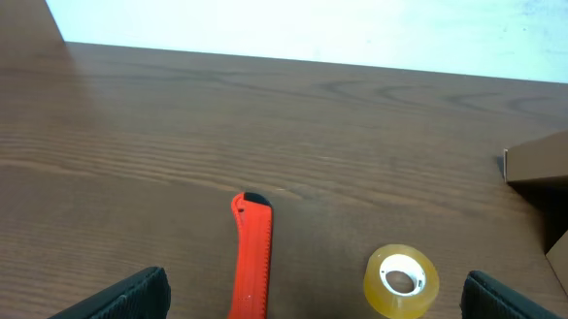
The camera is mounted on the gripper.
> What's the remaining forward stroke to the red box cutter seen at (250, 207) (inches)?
~6.7 in
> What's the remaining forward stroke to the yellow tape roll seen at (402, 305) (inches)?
~3.5 in
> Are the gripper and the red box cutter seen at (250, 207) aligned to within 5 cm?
no
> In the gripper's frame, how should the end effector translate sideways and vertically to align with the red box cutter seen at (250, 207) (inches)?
left: 2.2 in / down: 3.1 in
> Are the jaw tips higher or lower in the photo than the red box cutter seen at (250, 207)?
lower
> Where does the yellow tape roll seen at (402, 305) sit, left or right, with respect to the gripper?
right
